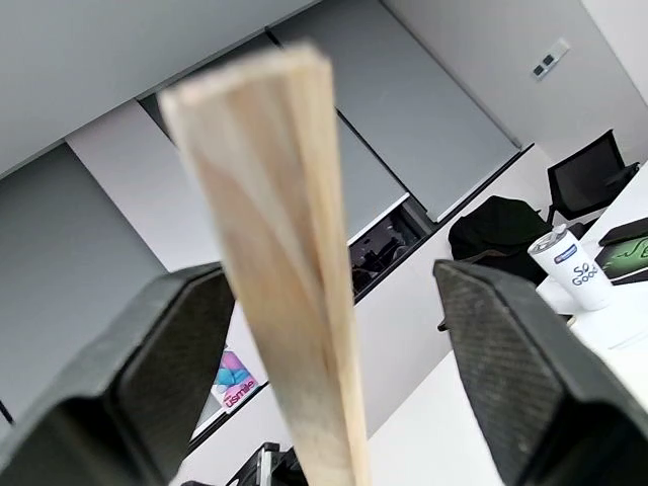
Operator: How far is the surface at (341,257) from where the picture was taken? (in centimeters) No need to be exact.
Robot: 7 cm
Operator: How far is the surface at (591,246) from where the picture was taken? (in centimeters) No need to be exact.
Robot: 87 cm
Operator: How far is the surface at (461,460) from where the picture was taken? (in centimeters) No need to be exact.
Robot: 55 cm
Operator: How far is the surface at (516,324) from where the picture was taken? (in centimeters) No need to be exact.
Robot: 6 cm
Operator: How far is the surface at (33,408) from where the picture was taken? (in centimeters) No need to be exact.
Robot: 5 cm
